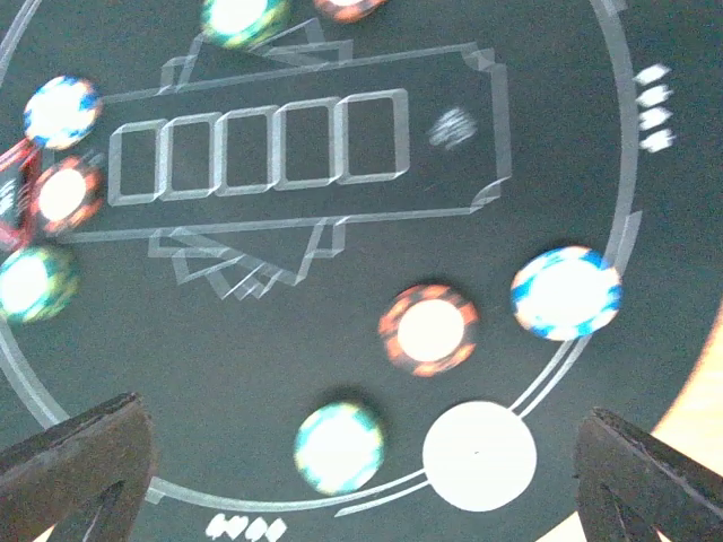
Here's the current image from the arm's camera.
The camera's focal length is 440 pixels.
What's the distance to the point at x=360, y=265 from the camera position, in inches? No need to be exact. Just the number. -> 9
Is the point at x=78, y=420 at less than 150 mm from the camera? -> Yes.
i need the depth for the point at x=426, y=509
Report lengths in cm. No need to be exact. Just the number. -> 21
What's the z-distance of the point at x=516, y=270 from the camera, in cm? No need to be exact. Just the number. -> 21
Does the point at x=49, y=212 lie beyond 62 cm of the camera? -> No.
